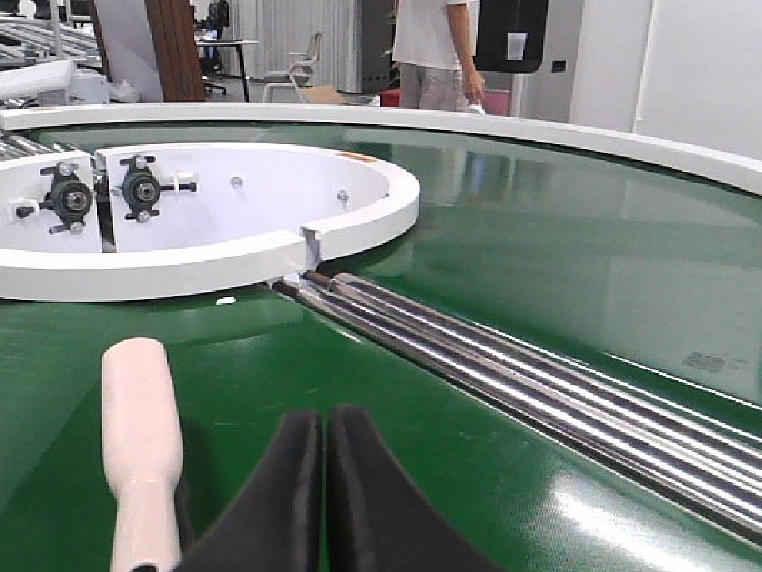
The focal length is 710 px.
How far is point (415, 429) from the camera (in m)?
0.45
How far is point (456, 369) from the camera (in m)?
0.53
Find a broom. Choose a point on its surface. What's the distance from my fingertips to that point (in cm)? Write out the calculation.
Where the fingertips would meet: pixel (321, 457), depth: about 12.0 cm
Broom: pixel (140, 448), depth: about 33.1 cm
Ahead = object depth - fingertip depth = 33.1 - 12.0 = 21.1 cm
Right of the fingertips: about -8.4 cm
Down from the fingertips: about 4.8 cm
Straight-line distance = sqrt(ahead^2 + right^2 + down^2) = sqrt(21.1^2 + (-8.4)^2 + 4.8^2) = 23.2 cm
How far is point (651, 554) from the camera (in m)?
0.35
